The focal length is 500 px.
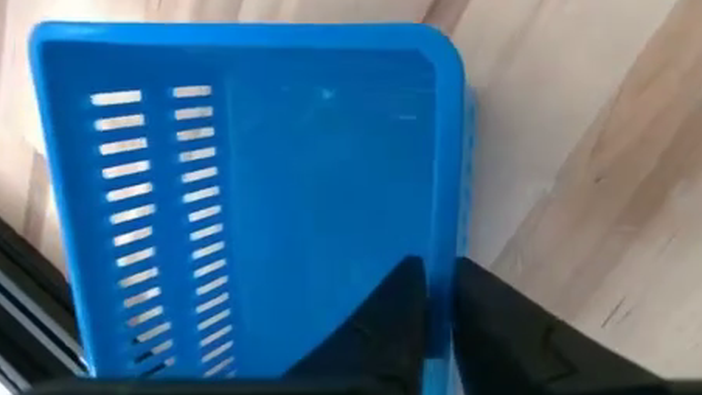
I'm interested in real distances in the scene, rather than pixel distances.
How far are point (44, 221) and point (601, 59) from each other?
0.256 m

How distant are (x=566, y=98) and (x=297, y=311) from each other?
0.371ft

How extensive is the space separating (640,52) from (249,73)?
0.364 feet

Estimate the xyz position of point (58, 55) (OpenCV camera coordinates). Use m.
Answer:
(-0.070, -0.034, 0.125)

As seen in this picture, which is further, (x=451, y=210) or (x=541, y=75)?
(x=541, y=75)

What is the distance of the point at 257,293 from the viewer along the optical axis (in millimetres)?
185

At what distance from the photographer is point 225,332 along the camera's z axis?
186 mm

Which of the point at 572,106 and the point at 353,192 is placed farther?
the point at 353,192

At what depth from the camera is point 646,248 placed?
4.92 inches

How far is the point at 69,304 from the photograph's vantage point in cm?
25.1

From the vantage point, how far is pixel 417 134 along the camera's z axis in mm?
144

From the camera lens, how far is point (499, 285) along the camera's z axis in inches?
3.39

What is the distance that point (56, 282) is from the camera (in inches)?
10.07

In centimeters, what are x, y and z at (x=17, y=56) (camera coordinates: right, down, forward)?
(-14.6, -6.2, 23.1)

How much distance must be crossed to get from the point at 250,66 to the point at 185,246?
6.2 cm

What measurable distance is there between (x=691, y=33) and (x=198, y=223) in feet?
0.493

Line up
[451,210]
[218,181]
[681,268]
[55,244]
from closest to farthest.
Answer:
[451,210] → [681,268] → [218,181] → [55,244]

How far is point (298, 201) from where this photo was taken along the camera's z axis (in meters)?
0.168

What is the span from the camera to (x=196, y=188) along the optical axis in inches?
6.65

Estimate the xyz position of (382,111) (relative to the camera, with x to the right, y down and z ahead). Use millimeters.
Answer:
(10, -25, 147)

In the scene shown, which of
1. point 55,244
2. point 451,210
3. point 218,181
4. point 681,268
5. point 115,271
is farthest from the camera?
point 55,244

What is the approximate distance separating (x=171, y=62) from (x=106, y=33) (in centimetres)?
3.9

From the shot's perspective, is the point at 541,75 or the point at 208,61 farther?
the point at 208,61
